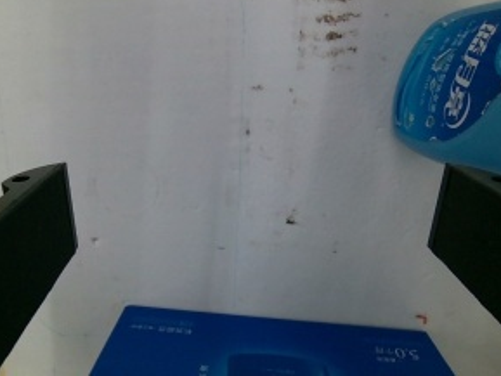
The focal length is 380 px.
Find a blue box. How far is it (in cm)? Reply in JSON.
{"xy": [165, 342], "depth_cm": 27.3}
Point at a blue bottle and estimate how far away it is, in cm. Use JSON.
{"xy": [489, 111], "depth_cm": 16.1}
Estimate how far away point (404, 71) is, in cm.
24.6
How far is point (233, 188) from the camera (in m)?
0.28
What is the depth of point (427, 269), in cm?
28.9
